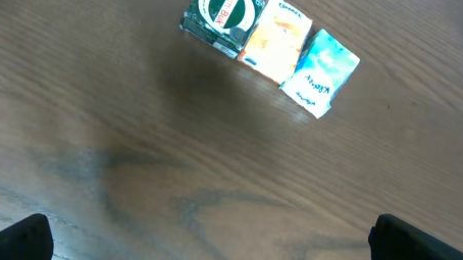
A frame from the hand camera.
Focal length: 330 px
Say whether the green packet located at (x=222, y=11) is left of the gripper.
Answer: No
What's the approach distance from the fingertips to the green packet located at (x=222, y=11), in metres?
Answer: 0.248
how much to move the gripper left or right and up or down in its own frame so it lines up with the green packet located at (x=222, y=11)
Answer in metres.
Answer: 0.014 right, 0.026 up
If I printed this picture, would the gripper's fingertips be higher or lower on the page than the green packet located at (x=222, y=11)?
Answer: Lower
